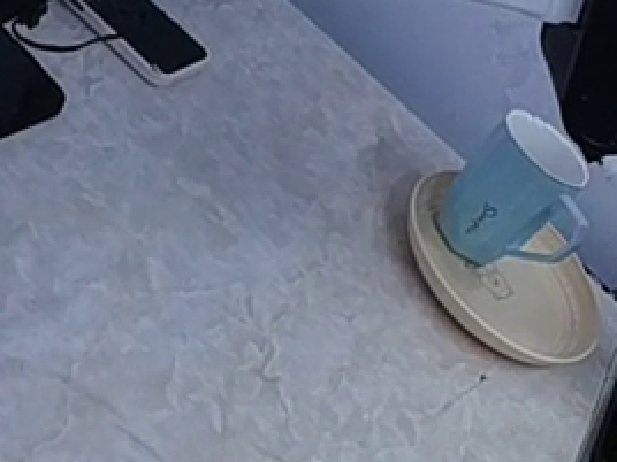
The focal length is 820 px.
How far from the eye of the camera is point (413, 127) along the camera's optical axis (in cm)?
77.5

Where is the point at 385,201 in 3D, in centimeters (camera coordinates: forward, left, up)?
(66.2, -6.3, 2.4)

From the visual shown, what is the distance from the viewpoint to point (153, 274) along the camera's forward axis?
1.568 feet

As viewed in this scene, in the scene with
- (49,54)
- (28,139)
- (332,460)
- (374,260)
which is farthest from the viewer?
(374,260)

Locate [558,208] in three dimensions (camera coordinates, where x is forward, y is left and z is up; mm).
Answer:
(598, -189, 15)

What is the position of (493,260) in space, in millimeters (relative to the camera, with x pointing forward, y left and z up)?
(653, -150, -26)

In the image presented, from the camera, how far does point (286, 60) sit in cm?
72.7

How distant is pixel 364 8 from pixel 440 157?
20.6 cm

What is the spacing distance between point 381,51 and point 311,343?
45.3cm

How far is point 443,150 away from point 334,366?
33.0 cm

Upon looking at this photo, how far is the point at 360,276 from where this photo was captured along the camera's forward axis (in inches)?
22.83

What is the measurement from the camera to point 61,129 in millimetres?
512

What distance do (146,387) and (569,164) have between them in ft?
1.208

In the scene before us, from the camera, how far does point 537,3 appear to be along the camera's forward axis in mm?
384

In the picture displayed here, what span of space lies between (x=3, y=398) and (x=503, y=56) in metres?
0.618

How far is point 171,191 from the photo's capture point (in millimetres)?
533

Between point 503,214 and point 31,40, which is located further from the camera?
point 503,214

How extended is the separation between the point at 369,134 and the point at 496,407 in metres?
0.277

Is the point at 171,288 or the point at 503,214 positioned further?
the point at 503,214

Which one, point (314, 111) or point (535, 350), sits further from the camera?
point (314, 111)

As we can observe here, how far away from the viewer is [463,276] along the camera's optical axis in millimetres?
638

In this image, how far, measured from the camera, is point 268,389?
467 millimetres

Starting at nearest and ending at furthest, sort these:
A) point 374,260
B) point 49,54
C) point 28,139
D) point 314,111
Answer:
point 28,139 < point 49,54 < point 374,260 < point 314,111
